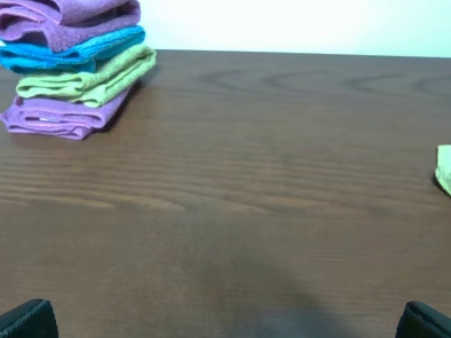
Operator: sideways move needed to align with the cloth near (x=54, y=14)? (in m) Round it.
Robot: 0.17 m left
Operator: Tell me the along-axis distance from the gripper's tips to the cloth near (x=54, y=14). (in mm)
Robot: roughly 330 mm
